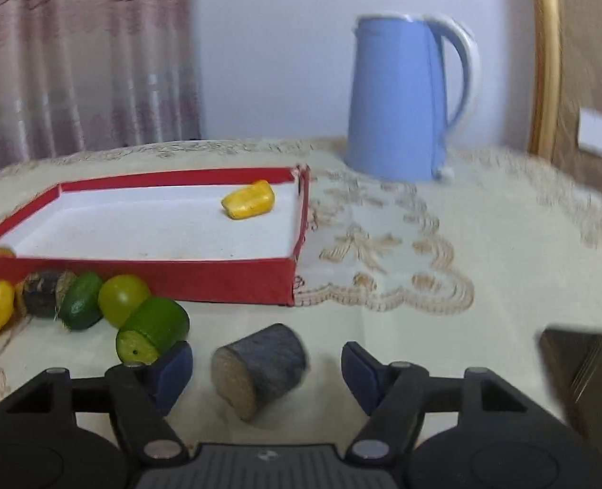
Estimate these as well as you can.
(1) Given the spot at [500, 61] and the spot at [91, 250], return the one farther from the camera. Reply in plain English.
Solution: It's the spot at [500, 61].
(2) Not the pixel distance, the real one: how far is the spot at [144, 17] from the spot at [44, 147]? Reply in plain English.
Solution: It comes to 0.623 m.
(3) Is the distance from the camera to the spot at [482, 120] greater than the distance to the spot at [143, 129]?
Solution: No
